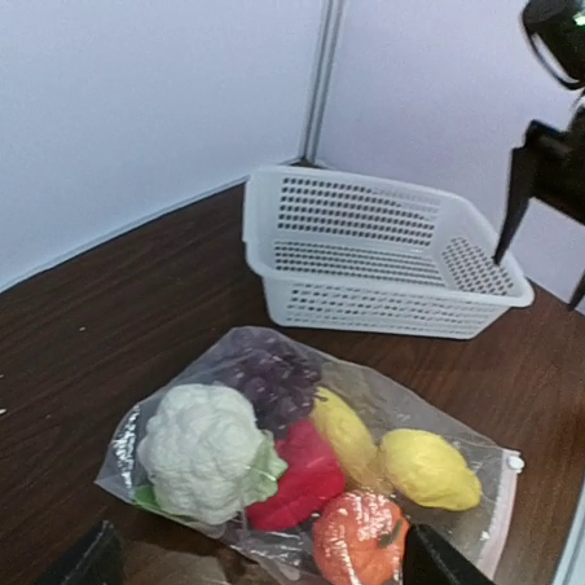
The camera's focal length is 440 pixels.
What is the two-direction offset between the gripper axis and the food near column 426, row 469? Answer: 12.6 centimetres right, 14.1 centimetres down
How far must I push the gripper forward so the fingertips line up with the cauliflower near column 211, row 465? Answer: 14.7 centimetres
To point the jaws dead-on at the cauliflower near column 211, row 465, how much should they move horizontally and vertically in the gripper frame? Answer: 3.3 centimetres left, 11.0 centimetres down
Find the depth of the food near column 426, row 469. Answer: 30.5 centimetres
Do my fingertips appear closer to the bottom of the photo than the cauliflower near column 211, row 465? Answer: yes
